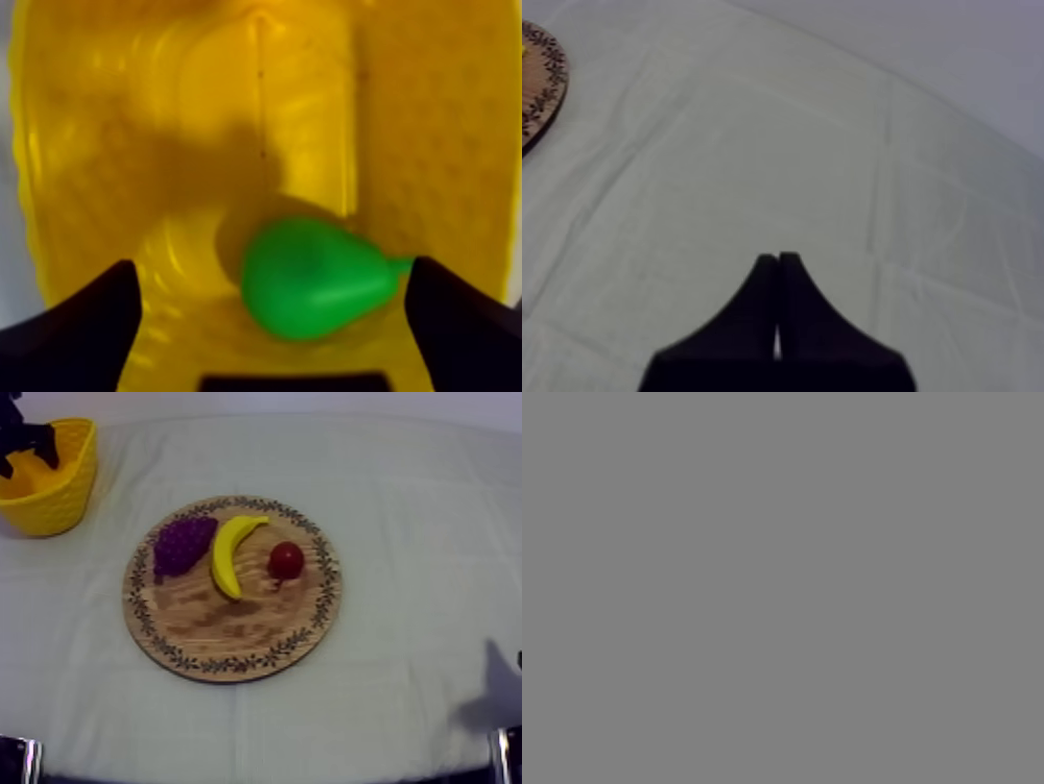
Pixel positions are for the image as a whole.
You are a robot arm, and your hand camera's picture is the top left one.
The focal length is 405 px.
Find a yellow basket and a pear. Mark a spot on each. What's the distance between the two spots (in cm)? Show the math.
Yellow basket: pixel (440, 156), depth: about 18.6 cm
Pear: pixel (310, 277), depth: about 19.1 cm
Difference in the image plane: about 8.7 cm
Depth difference = 19.1 - 18.6 = 0.5 cm
Total distance = sqrt(difference in the image plane^2 + depth difference^2) = sqrt(8.7^2 + 0.5^2) = 8.7 cm
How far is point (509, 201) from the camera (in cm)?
14.7
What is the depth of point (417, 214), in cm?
20.6
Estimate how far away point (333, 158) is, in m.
0.24
